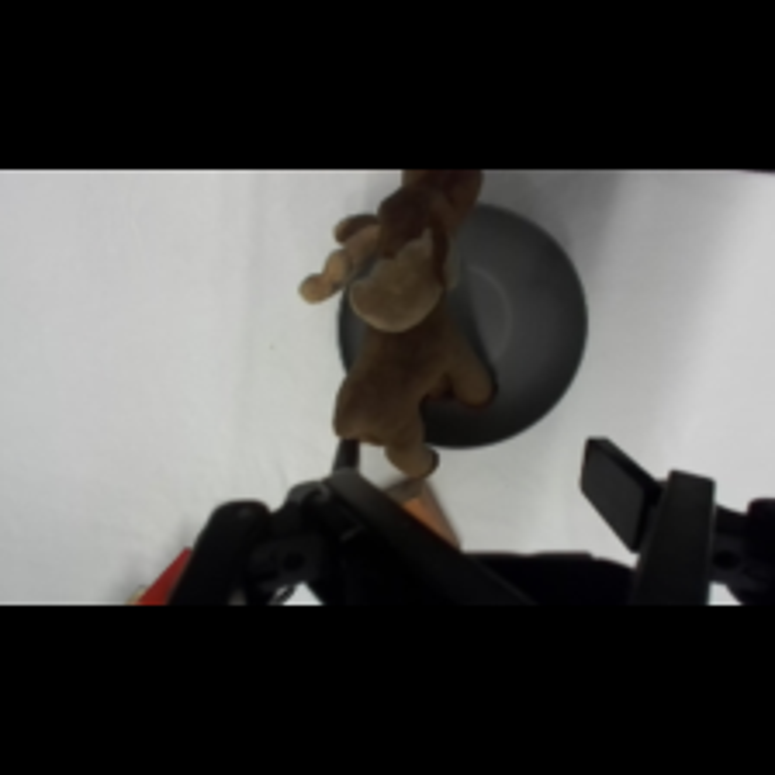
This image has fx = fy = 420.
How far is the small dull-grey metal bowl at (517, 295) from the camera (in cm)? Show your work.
Physical size ≈ 15.6 cm
Edge pixels: (492, 441), (533, 227)
Size in pixels = √((533 - 492)² + (441 - 227)²) = 218 px
Depth = focal length × physical size / size in pixels = 420 × 15.6 / 218 = 30.1 cm
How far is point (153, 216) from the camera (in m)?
0.348
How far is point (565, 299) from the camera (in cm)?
30.1
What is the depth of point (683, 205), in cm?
31.7
